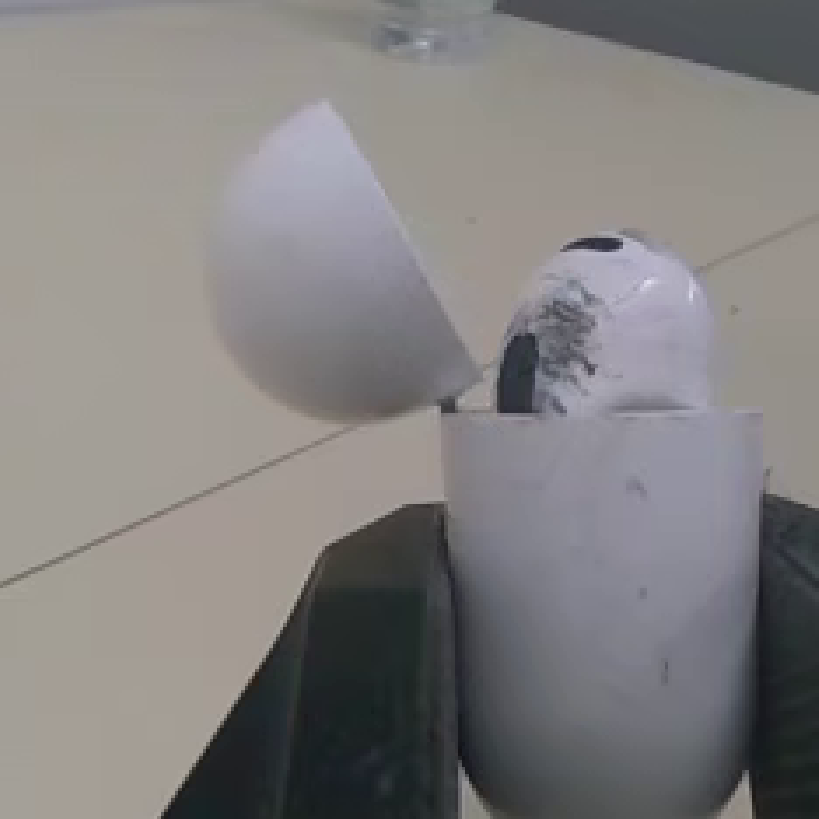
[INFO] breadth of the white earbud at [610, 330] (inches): 0.5
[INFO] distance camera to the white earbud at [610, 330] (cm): 8.2
